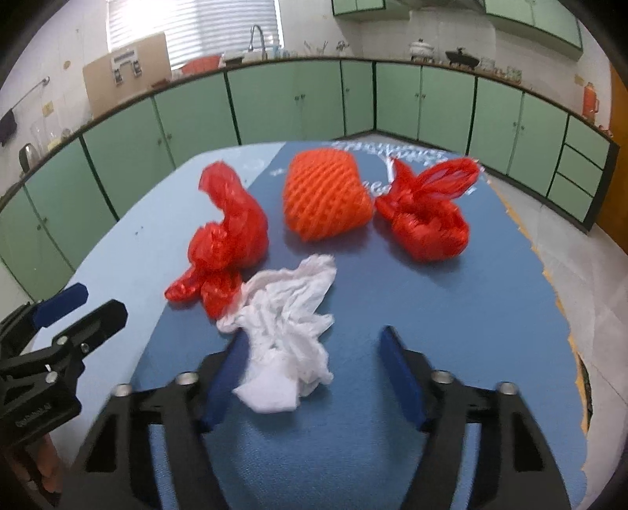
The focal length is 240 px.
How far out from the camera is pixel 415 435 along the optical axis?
8.9 centimetres

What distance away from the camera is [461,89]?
1.151 metres

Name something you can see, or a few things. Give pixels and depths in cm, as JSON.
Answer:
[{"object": "tabletop", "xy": [451, 314], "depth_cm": 13.5}, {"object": "crumpled white tissue", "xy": [289, 341], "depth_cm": 11.3}]

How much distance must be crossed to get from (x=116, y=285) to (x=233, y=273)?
0.147 m

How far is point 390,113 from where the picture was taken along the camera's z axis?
1.776 meters

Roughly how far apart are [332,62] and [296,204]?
6.168 feet

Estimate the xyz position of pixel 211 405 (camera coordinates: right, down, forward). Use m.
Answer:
(-0.034, 0.045, 0.064)

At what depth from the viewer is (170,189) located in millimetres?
313

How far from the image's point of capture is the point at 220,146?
4.065ft

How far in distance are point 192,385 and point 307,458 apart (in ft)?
0.215

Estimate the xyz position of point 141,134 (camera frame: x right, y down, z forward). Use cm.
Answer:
(-90.8, -69.6, 87.7)

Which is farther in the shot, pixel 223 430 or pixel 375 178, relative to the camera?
pixel 375 178

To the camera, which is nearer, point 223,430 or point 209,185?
point 223,430

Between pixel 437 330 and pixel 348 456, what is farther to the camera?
pixel 437 330

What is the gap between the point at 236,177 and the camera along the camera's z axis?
0.154 meters

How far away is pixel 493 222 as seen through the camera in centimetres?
19.8

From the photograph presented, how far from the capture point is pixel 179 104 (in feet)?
3.031

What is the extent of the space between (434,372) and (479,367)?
68mm
